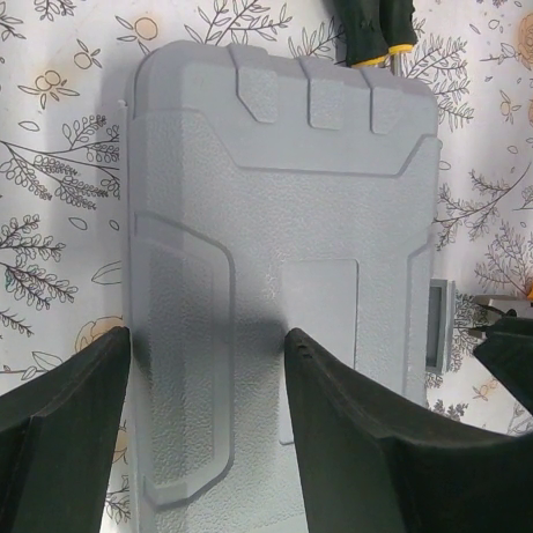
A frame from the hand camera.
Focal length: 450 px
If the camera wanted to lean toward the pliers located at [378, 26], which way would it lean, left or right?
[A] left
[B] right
B
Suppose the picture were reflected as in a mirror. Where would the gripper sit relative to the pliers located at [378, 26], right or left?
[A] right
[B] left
A
